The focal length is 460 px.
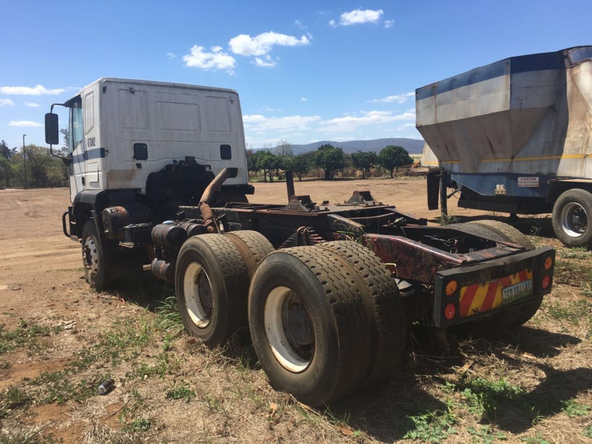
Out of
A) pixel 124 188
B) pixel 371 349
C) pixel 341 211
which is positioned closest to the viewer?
pixel 371 349

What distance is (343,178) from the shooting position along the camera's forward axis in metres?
48.8

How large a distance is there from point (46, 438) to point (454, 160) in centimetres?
1099

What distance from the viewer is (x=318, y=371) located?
2.94 meters

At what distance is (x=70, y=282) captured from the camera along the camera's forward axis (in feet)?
25.5

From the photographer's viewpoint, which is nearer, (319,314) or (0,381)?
(319,314)

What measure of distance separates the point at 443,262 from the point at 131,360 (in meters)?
2.90

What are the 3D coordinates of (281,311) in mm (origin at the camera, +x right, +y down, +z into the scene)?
(-112, 685, 3488)

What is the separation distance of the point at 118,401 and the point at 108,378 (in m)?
0.42

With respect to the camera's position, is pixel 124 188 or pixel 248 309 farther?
pixel 124 188

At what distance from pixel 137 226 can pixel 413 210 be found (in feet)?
48.8

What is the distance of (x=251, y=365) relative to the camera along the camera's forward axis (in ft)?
12.8

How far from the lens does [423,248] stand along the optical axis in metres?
3.23

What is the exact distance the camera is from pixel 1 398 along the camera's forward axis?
3486 millimetres

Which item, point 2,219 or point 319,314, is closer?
point 319,314

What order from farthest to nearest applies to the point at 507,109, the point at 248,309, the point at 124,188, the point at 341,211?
the point at 507,109
the point at 124,188
the point at 341,211
the point at 248,309

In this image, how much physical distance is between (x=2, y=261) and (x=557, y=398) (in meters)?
11.4

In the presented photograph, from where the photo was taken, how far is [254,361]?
157 inches

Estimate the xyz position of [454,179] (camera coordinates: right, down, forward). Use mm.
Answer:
(4137, -1116, 11961)

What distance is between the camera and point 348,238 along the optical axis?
3.90 m

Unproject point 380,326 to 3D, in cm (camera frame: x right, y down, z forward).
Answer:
(53, 66, 288)

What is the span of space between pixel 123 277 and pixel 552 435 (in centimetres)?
634

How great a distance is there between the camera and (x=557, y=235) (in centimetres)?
904
